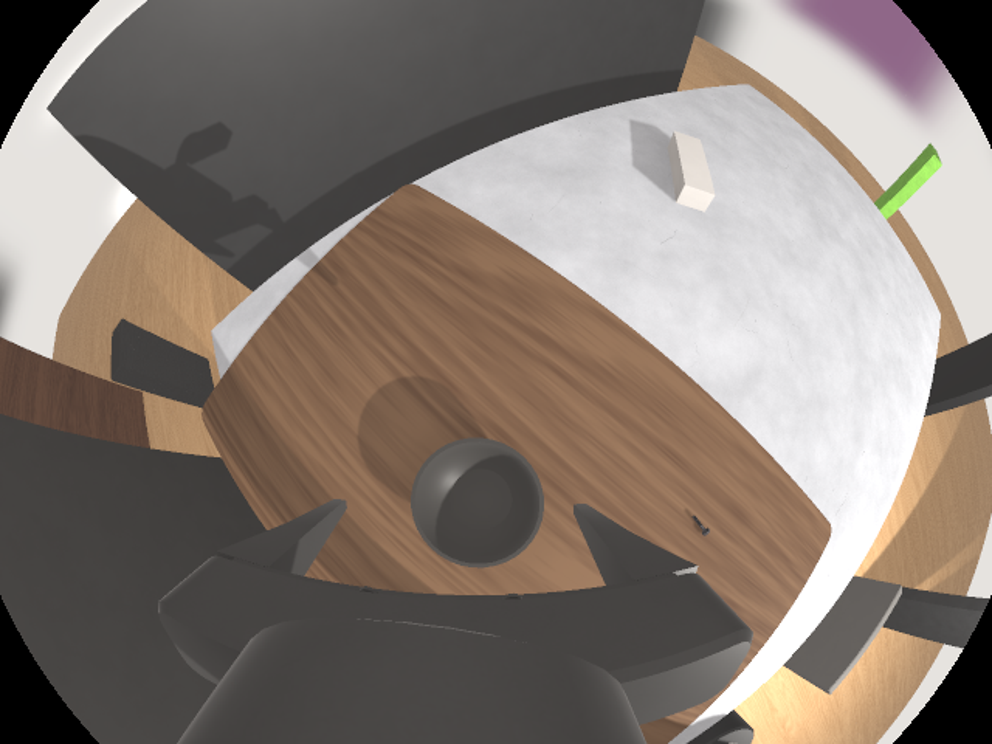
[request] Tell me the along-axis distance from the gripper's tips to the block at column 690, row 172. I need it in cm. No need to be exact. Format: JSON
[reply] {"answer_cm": 17}
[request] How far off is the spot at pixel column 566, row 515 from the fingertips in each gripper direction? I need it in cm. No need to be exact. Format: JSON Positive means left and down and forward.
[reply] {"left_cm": -7, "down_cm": 6, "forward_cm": 10}
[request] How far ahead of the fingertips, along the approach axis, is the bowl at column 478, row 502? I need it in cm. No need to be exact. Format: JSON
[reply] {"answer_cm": 11}
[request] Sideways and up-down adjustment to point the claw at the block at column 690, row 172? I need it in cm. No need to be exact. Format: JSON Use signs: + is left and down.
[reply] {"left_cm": -24, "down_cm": -27}
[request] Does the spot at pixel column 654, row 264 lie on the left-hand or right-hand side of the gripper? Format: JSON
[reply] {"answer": "right"}
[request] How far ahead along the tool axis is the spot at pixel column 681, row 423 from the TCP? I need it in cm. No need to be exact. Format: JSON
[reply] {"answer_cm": 11}
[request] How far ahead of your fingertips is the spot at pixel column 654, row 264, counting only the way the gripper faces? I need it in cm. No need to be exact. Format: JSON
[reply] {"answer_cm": 16}
